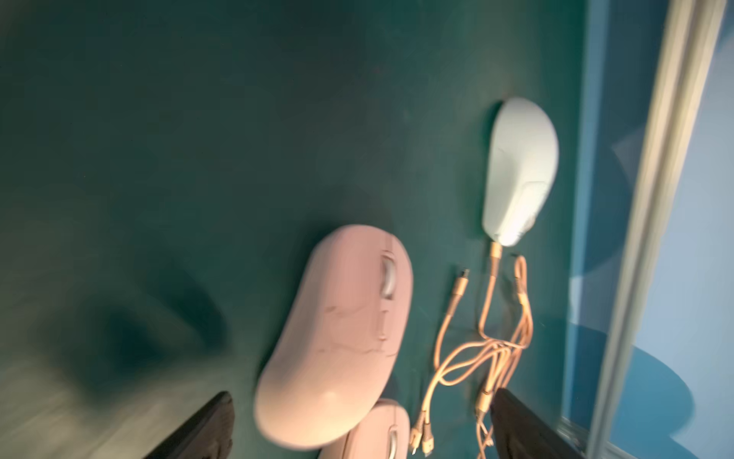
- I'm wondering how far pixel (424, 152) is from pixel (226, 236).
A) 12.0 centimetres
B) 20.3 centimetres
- A
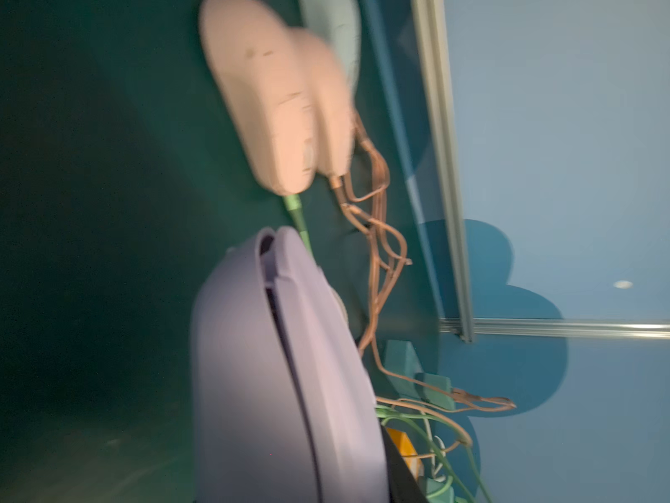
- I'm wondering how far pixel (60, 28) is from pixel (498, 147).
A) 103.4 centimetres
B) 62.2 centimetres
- B
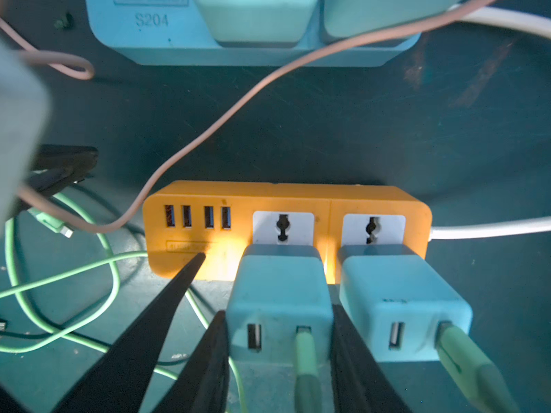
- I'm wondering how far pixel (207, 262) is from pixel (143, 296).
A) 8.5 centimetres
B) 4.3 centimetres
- A
